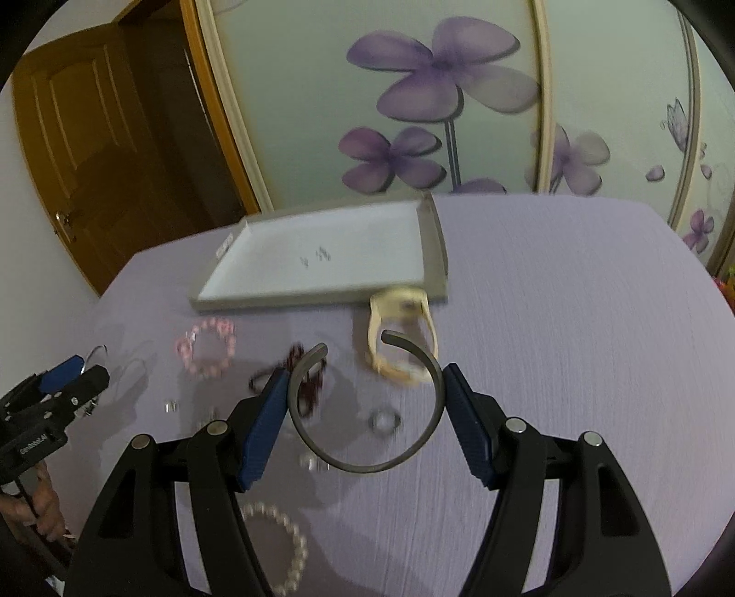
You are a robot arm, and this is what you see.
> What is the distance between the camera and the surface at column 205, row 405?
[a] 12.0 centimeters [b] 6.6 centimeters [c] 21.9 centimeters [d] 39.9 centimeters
[c] 21.9 centimeters
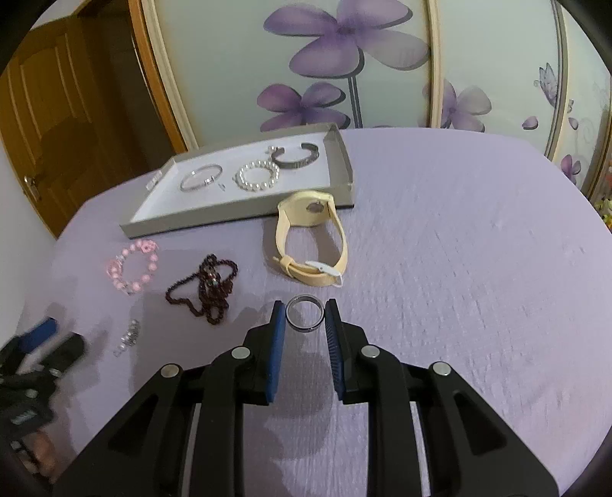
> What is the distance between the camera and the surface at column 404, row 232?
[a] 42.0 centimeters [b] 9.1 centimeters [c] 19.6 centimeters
[c] 19.6 centimeters
